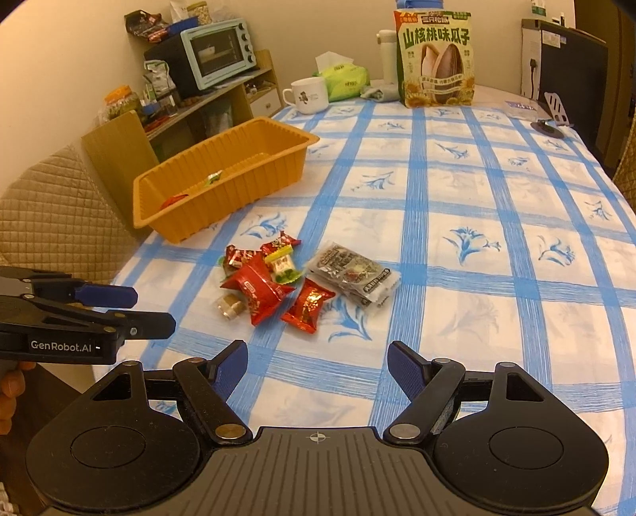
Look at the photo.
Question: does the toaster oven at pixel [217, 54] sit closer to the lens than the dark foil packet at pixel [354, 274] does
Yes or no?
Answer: No.

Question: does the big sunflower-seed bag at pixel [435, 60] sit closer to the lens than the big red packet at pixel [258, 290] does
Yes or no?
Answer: No.

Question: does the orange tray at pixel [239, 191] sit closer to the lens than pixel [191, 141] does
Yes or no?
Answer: Yes.

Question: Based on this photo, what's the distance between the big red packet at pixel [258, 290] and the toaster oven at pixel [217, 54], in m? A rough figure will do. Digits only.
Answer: 1.33

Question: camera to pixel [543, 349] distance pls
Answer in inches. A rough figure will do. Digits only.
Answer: 8

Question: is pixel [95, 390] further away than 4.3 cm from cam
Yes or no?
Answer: Yes.

